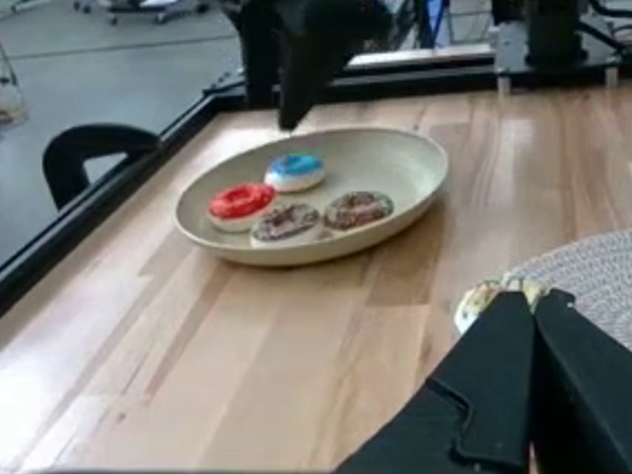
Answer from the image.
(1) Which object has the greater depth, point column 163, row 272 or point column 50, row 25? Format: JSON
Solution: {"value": "point column 50, row 25"}
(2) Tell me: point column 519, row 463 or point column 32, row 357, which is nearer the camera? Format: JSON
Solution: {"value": "point column 519, row 463"}
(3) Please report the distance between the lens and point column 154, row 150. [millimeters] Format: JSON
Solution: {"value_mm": 713}
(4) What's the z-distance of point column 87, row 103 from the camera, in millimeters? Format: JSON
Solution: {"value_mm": 3711}
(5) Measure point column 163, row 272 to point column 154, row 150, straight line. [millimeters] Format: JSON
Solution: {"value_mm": 218}
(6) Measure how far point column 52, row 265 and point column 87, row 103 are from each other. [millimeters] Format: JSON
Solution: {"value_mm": 3327}
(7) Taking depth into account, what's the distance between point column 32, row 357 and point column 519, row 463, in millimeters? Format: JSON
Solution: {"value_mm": 449}
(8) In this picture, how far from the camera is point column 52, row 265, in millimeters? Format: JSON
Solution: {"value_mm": 568}
